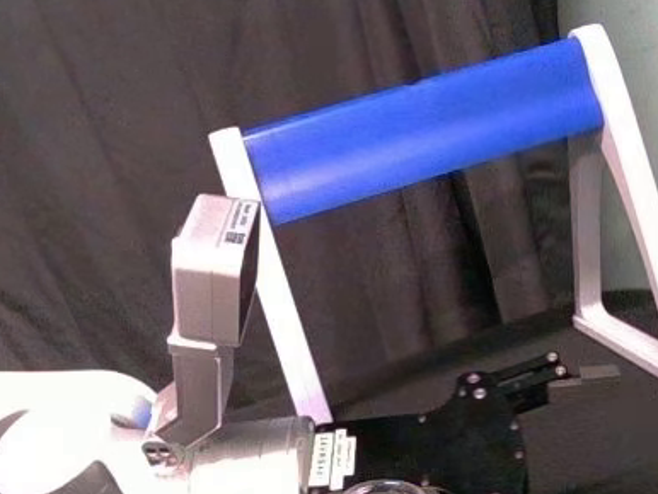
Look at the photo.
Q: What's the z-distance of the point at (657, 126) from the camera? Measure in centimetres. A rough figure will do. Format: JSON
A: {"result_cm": 105}
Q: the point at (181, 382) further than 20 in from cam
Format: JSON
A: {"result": false}
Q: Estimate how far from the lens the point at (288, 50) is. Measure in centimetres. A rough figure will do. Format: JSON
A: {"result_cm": 107}
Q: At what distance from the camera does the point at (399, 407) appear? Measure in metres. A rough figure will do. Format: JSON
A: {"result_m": 0.59}
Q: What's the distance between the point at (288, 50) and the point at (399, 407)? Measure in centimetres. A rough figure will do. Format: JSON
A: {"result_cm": 67}
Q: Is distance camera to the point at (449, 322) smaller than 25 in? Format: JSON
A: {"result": false}
